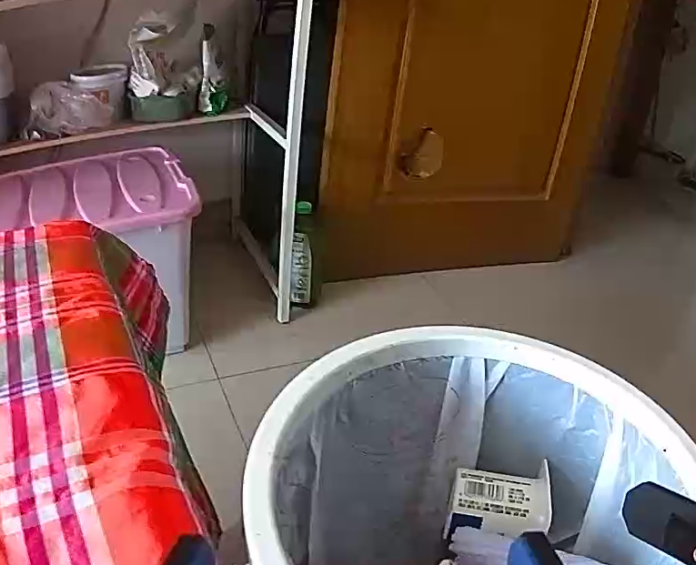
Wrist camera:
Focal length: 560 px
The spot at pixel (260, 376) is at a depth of 40.7 in.
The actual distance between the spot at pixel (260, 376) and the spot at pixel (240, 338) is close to 4.7 in.
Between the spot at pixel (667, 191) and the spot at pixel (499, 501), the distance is 117.2 in.
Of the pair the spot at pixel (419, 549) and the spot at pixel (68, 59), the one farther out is the spot at pixel (68, 59).
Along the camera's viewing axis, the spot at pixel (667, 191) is 106.2 in out.
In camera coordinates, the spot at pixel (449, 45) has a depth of 44.7 in.
